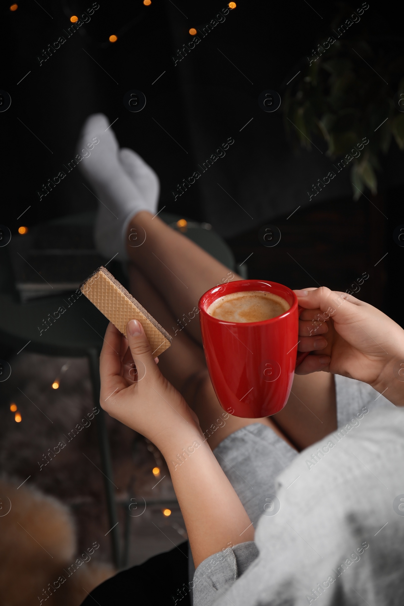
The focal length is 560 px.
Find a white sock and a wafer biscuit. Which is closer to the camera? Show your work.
White sock: at (115, 184), depth ≈ 85.7 cm
Wafer biscuit: at (123, 308), depth ≈ 44.0 cm
Compare the depths: 44.0 < 85.7
Answer: wafer biscuit
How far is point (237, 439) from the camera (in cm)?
56.1
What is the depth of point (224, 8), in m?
0.959
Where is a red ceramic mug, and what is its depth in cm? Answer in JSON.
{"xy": [252, 353], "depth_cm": 41.5}
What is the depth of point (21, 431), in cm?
98.2
